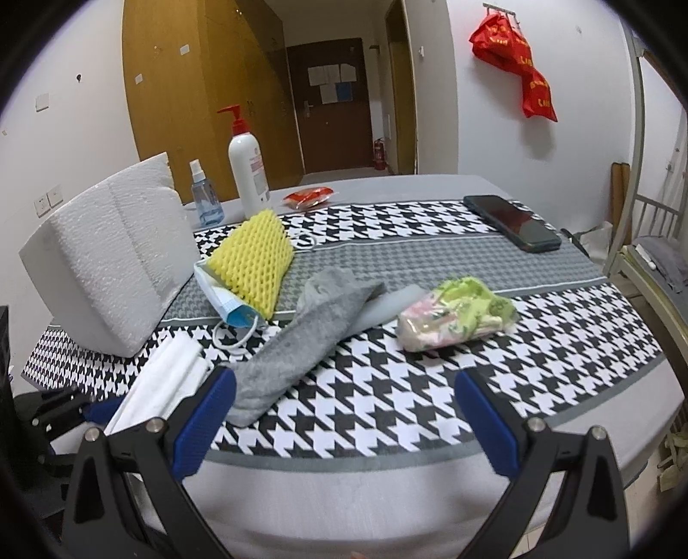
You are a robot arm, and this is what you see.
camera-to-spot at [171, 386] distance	161 mm
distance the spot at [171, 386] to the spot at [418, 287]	218 mm
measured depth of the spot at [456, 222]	332 mm
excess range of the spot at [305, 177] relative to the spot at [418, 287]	3303 mm
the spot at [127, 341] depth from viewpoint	186 mm
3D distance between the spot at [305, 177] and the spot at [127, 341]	3768 mm
